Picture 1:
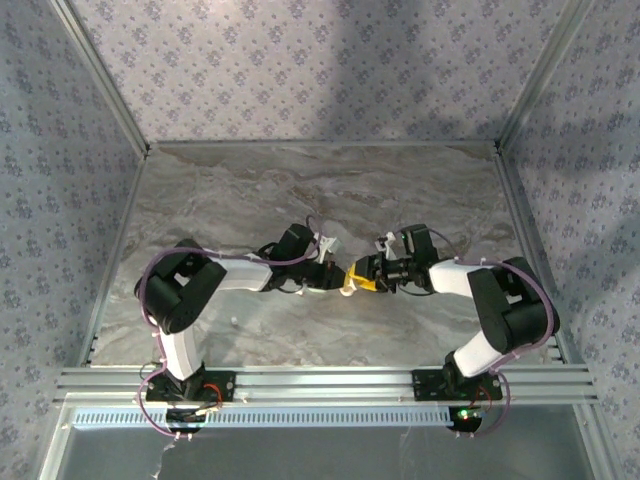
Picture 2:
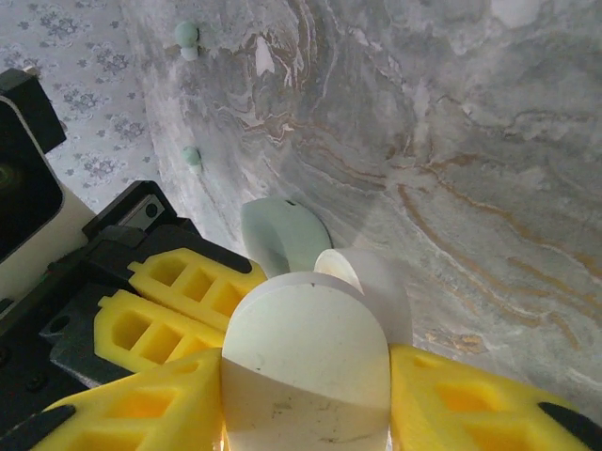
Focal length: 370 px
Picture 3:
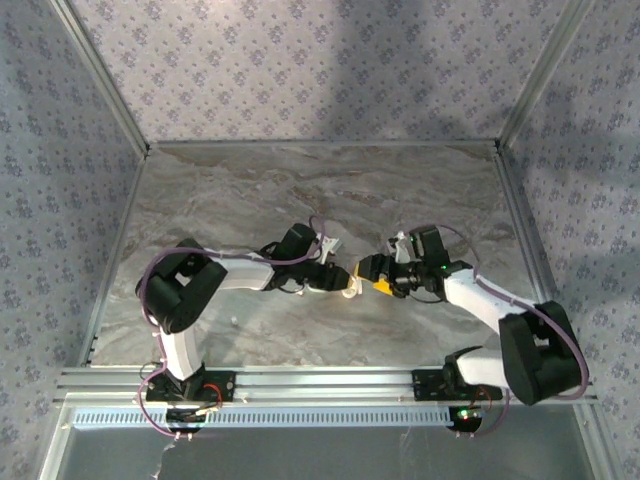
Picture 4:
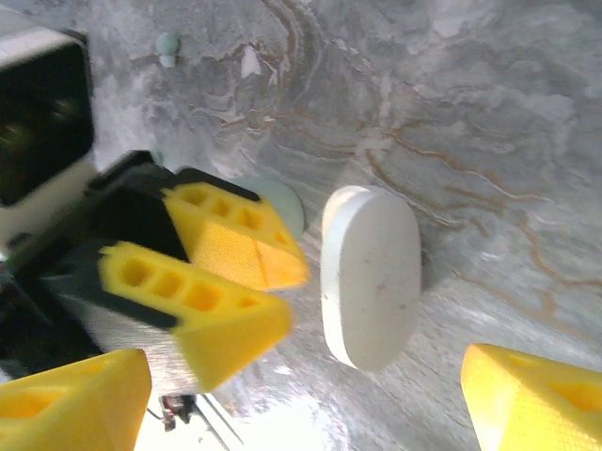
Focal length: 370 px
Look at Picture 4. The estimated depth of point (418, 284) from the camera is 0.132m.
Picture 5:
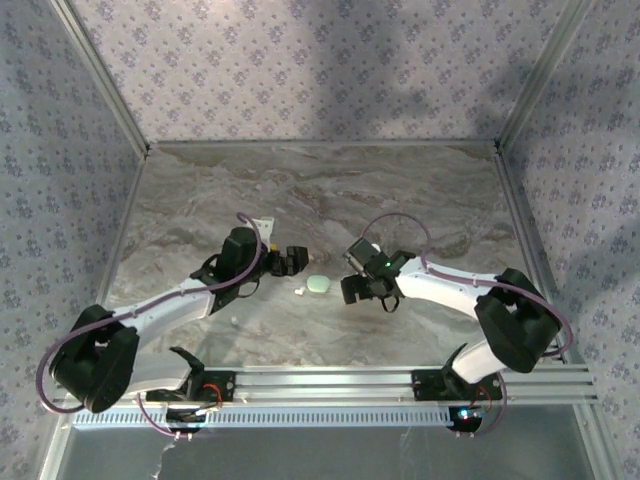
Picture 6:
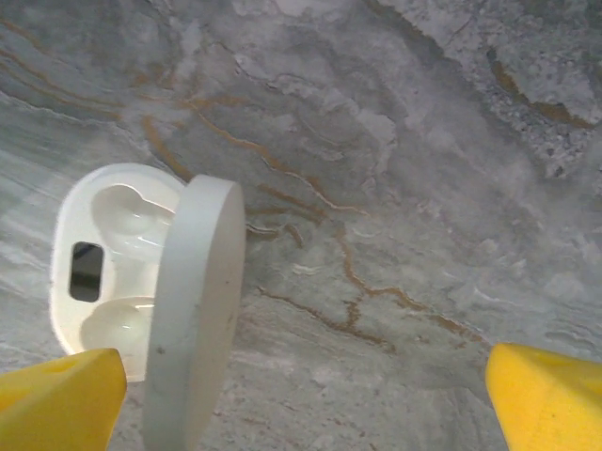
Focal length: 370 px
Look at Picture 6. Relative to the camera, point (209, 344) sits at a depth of 0.073m.
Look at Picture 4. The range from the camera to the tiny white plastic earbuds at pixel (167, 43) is 0.284m.
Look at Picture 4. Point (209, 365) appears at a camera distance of 0.117m.
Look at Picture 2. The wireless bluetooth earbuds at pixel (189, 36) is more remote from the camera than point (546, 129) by 0.180m.
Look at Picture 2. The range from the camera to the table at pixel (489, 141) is 0.084m.
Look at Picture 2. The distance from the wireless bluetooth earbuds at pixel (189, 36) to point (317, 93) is 0.159m.
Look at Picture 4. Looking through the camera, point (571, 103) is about 0.099m away.
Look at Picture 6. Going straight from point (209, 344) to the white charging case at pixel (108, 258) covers 0.043m.
